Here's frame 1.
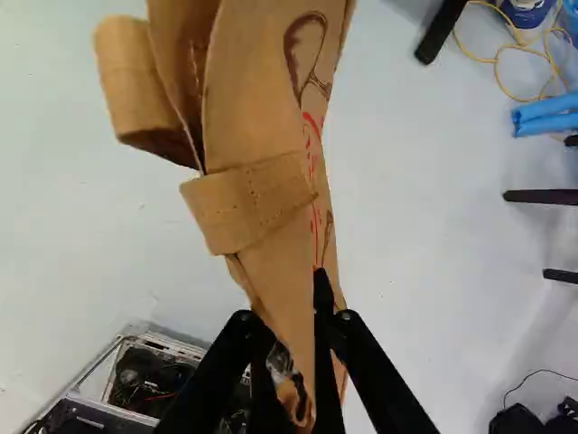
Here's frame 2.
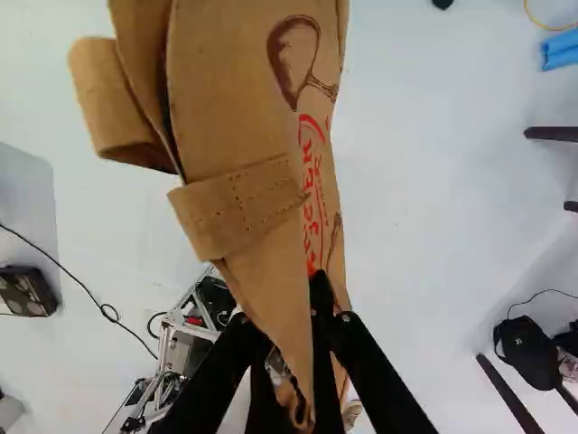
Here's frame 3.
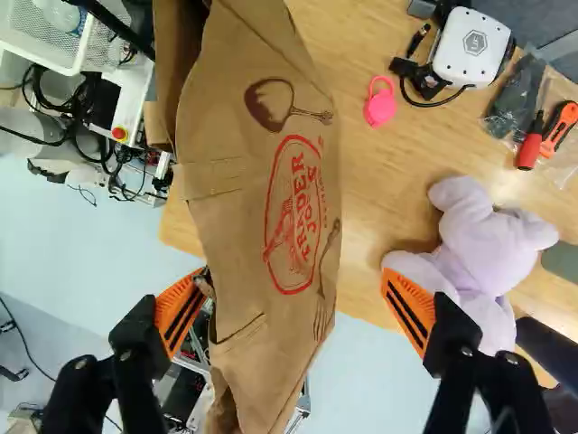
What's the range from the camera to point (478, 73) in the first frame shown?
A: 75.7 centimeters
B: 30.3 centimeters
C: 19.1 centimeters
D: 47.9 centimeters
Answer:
A
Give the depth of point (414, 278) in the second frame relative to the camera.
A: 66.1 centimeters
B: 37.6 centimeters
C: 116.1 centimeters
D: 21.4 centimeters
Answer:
C
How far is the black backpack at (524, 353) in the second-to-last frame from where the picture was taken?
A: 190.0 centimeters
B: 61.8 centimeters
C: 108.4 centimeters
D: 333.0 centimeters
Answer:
C
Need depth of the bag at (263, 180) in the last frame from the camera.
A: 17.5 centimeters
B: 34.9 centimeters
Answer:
A
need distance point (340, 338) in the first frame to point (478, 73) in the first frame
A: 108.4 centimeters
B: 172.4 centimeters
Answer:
A
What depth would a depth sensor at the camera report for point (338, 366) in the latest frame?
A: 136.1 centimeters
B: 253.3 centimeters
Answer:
A
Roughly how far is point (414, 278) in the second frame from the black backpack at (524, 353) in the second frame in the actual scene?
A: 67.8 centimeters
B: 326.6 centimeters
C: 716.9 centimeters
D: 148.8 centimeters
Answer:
A
